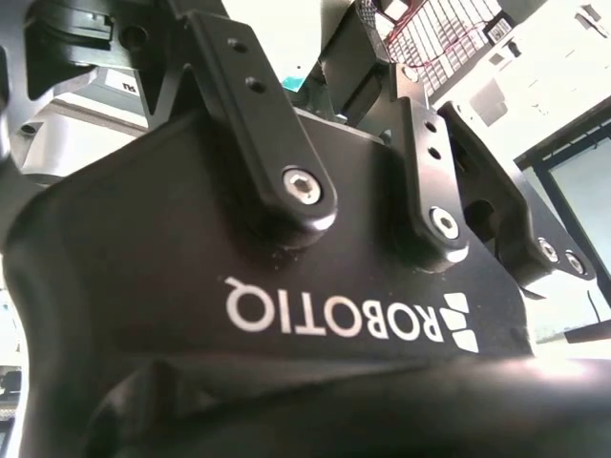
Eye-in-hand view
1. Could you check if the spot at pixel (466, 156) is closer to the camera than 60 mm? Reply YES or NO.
NO
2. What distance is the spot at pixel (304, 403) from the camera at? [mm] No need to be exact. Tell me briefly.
The depth of the spot at pixel (304, 403) is 48 mm.
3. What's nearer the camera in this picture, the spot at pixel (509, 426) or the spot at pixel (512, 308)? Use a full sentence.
In this photo, of the spot at pixel (509, 426) and the spot at pixel (512, 308), the one closer to the camera is the spot at pixel (509, 426).
